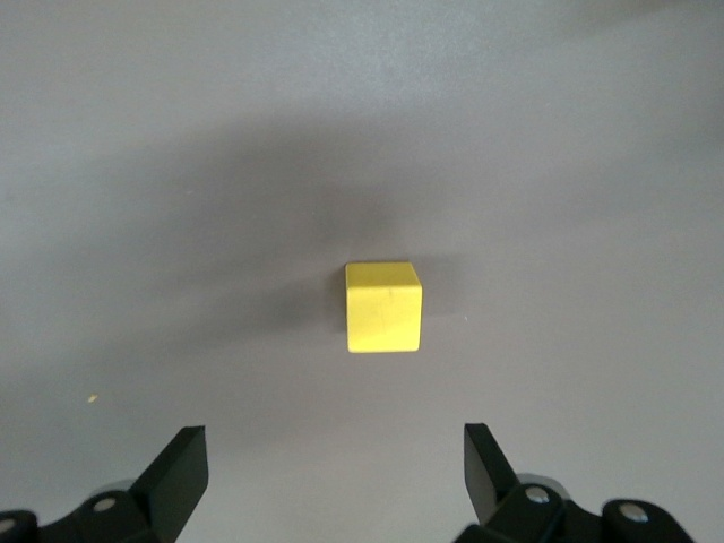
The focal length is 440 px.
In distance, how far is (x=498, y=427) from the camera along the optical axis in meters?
0.392

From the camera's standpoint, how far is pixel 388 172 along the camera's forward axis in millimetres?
305

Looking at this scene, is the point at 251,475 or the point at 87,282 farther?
the point at 251,475

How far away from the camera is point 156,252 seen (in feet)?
1.039

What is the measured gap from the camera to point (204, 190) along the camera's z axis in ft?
0.993

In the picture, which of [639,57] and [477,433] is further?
[639,57]

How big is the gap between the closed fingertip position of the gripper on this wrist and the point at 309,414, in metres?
0.224

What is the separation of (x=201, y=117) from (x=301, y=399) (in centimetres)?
23.2

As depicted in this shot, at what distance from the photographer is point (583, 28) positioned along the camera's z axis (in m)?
0.278

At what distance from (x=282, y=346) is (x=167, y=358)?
0.092 meters

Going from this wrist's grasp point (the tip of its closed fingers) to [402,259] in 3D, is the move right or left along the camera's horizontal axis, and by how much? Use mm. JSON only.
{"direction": "right", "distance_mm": 39}

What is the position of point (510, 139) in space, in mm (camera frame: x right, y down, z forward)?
(101, -92, 301)

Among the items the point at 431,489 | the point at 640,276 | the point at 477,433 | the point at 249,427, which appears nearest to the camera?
the point at 477,433

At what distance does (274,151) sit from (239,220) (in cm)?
5.5

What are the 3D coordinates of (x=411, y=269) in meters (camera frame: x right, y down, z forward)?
(0.033, -0.003, 0.315)

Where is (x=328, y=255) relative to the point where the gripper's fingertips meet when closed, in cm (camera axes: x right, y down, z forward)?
(-1.6, -7.3, 16.1)

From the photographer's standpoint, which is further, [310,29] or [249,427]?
[249,427]

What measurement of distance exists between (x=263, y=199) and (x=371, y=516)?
32.1 cm

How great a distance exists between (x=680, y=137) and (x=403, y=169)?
0.648 feet

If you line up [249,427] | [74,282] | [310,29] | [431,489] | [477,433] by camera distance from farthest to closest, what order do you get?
[431,489]
[249,427]
[74,282]
[310,29]
[477,433]

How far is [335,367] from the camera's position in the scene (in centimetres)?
36.0

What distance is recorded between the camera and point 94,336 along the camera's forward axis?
0.338 metres

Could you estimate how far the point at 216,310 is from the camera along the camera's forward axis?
336 mm

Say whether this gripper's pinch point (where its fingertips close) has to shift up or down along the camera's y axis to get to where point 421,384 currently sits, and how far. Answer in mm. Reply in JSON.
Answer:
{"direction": "down", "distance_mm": 34}

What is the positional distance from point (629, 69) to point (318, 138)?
212 mm

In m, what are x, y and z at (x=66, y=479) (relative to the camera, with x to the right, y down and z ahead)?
(-0.266, 0.184, 0.387)

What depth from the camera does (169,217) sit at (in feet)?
1.011
